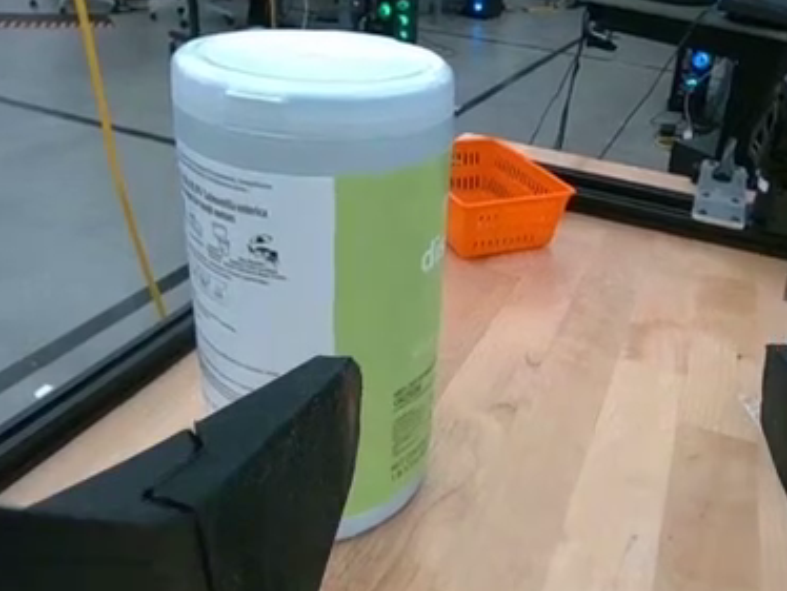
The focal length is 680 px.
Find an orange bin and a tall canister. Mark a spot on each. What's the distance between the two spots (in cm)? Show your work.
Orange bin: at (520, 200), depth ≈ 57.2 cm
Tall canister: at (314, 108), depth ≈ 22.4 cm
Difference in the image plane ≈ 8.1 cm
Depth difference = 57.2 - 22.4 = 34.8 cm
Straight-line distance = √(difference in the image plane² + depth difference²) = √(8.1² + 34.8²) = 35.7 cm
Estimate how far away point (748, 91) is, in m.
1.081
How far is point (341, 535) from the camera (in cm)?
31.6
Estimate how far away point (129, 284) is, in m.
2.005
